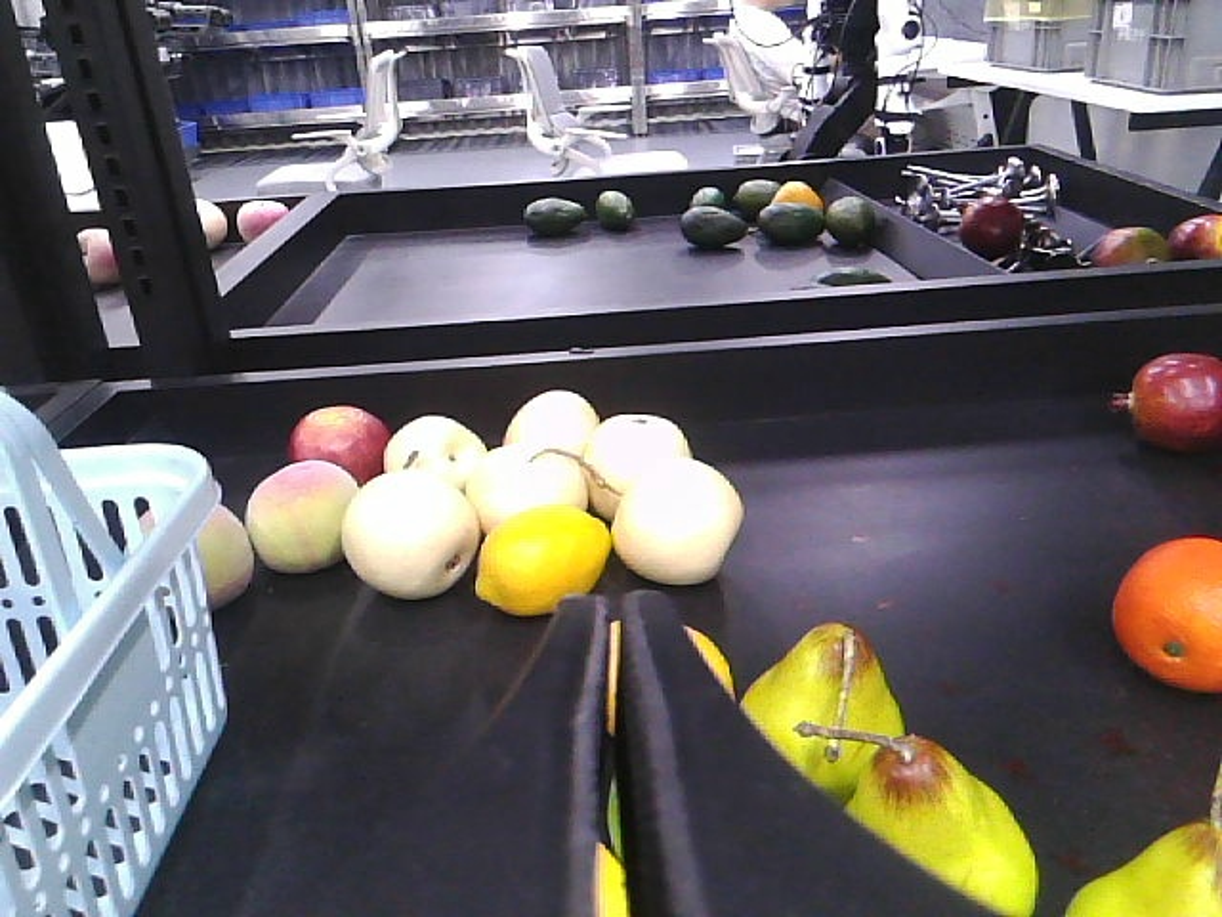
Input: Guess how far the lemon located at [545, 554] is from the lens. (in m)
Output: 0.575 m
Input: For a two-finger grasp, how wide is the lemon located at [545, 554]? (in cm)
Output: 7.3 cm
